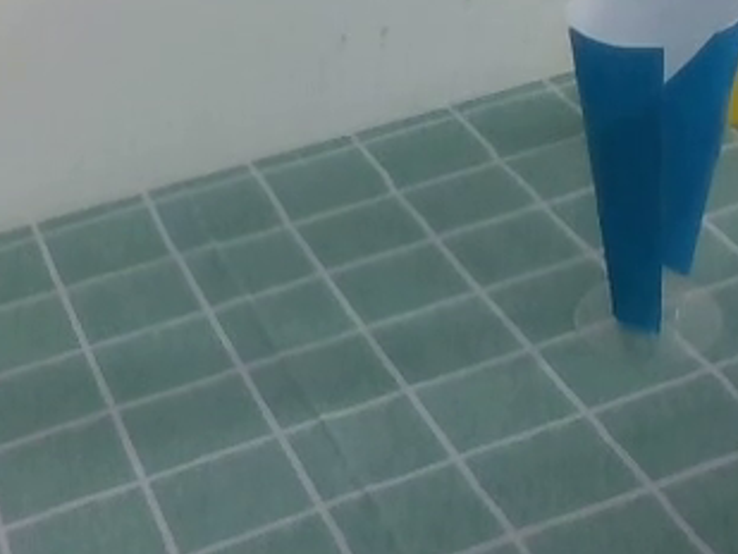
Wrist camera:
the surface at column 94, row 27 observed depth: 61 cm
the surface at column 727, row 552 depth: 44 cm
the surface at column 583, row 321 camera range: 54 cm
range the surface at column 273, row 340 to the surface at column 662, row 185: 16 cm
